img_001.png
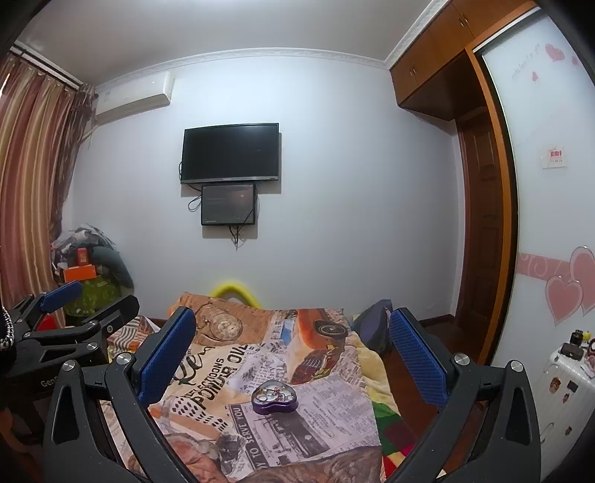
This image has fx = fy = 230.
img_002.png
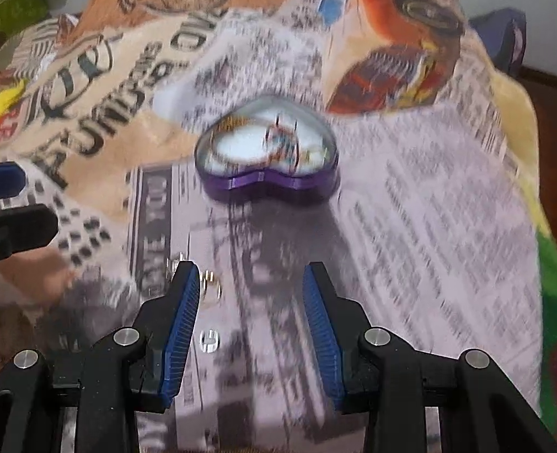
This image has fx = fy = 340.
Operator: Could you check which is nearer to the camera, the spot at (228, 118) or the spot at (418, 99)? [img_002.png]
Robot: the spot at (228, 118)
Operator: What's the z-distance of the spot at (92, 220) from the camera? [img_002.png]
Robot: about 0.21 meters
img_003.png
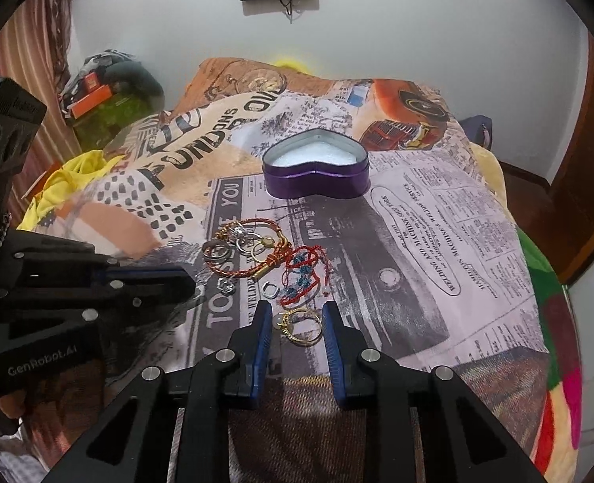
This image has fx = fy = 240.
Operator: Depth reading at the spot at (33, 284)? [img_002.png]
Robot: about 0.16 meters
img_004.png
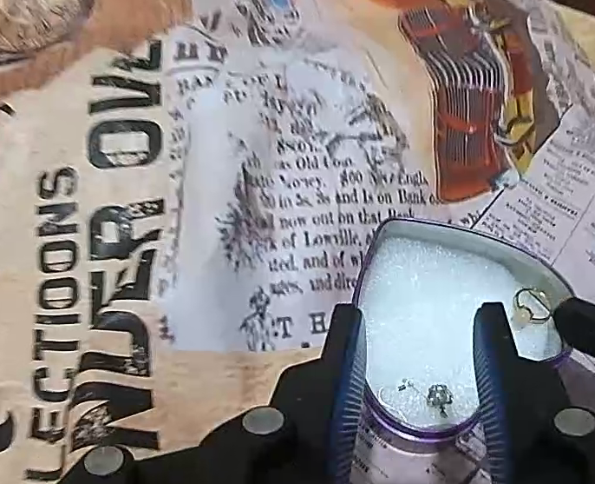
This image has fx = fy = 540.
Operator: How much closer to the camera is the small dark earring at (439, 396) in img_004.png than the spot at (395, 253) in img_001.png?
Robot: 1.52 meters
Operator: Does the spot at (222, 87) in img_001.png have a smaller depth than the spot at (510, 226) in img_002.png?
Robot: nope
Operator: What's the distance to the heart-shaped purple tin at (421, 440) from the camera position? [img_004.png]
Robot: about 0.19 meters
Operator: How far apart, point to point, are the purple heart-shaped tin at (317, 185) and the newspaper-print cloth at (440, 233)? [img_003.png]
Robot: about 0.11 meters
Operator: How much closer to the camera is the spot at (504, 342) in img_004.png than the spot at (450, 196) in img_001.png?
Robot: 1.62 meters
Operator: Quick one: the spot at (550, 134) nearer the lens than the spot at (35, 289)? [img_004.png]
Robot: nope
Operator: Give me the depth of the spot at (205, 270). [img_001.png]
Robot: about 1.63 meters
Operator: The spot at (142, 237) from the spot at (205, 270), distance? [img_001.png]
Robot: about 0.60 meters
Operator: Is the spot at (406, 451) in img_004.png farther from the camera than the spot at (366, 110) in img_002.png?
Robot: nope
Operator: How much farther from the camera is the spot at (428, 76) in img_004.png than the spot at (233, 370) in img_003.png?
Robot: 0.25 meters
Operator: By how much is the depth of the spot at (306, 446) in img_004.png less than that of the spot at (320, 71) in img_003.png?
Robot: 1.04 meters
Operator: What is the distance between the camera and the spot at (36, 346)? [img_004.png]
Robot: about 0.22 meters
